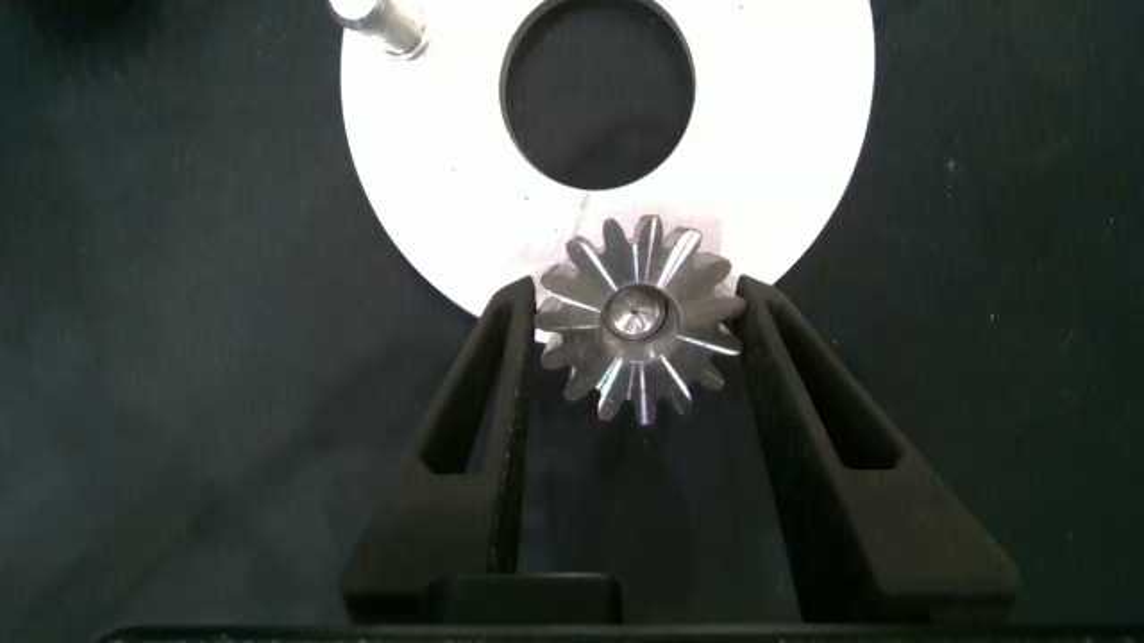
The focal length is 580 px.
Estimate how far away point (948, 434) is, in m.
0.165
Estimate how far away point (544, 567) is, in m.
0.187
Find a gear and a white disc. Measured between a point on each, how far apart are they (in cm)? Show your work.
Gear: at (637, 309), depth ≈ 11.6 cm
White disc: at (478, 217), depth ≈ 16.3 cm
Difference in the image plane ≈ 4.8 cm
Depth difference = 16.3 - 11.6 = 4.7 cm
Straight-line distance = √(difference in the image plane² + depth difference²) = √(4.8² + 4.7²) = 6.7 cm
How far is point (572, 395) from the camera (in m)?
0.119
